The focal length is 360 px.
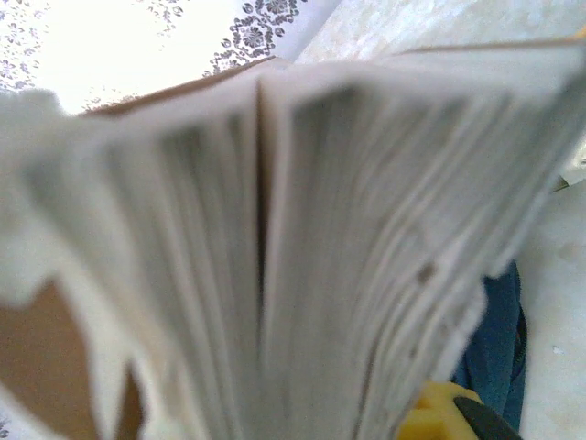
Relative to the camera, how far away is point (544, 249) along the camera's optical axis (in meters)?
0.223

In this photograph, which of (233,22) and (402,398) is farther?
(233,22)

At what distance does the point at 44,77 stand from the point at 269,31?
34.5 cm

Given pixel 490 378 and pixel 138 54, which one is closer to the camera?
pixel 490 378

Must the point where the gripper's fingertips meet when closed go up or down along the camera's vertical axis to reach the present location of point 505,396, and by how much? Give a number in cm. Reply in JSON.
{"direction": "down", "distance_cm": 6.5}

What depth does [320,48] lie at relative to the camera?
0.507 metres

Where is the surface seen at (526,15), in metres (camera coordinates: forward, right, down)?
(0.278, 0.181, -0.163)

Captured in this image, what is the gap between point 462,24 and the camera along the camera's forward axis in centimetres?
32.3

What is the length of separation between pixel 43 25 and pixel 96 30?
0.214 feet

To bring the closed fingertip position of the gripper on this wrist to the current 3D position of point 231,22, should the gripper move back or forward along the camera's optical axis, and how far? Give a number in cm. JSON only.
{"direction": "forward", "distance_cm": 42.1}

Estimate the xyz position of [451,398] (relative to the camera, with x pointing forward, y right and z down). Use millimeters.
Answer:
(64, 28, 31)

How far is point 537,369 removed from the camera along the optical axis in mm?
208

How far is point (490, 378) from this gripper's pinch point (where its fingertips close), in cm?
16.9

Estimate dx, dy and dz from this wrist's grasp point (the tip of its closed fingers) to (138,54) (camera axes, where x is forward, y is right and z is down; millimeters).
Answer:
(437, -230, -286)

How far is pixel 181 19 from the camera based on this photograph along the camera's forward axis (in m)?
0.503

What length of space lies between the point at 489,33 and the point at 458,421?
0.337m

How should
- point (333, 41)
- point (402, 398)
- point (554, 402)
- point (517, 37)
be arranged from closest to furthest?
1. point (402, 398)
2. point (554, 402)
3. point (517, 37)
4. point (333, 41)

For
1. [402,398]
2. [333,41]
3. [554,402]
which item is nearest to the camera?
[402,398]

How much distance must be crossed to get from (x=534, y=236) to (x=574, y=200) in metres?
0.031

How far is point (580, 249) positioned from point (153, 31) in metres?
0.556

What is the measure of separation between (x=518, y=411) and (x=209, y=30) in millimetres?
559

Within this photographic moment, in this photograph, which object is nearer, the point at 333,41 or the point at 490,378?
the point at 490,378

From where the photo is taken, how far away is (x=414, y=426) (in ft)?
0.185

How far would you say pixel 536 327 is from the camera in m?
0.214

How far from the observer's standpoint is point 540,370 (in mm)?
206

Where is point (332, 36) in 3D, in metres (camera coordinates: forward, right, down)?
(0.492, 0.054, -0.258)

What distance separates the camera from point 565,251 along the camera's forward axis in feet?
0.701
